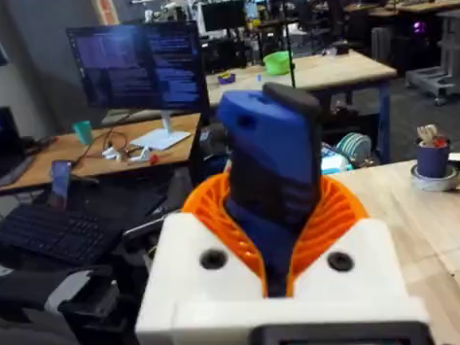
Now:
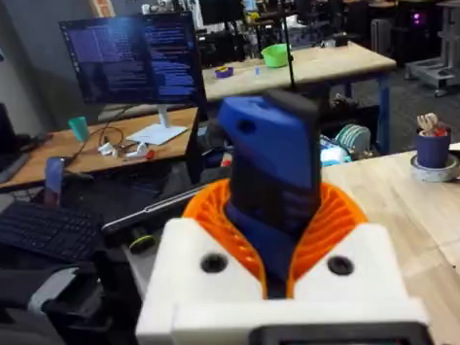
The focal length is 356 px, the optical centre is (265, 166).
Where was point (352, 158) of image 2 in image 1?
[353, 167]
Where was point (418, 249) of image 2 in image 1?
[417, 256]
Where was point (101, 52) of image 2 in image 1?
[107, 59]
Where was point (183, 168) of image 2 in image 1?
[185, 173]
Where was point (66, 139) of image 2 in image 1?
[70, 143]
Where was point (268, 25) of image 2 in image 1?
[270, 33]
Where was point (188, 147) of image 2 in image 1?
[191, 152]
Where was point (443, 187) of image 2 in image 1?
[443, 196]
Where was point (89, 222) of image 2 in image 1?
[96, 225]
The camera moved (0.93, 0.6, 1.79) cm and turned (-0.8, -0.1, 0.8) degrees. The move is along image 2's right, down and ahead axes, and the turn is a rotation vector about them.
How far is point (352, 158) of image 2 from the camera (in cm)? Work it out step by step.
Same point in image 1: (353, 167)
Lens distortion: small
Corrected for the turn = (353, 167) rotated by (0.8, 0.1, -0.8) degrees = (354, 161)
Parallax in y = 161 − 158 = 3 px, too small to triangulate
Estimated depth ≈ 108.1 cm
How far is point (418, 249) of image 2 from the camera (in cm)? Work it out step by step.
Same point in image 1: (417, 256)
Lens distortion: small
Corrected for the turn = (417, 256) rotated by (0.8, 0.1, -0.8) degrees = (418, 249)
Parallax in x = 418 − 418 = 0 px, too small to triangulate
Estimated depth ≈ 62.9 cm
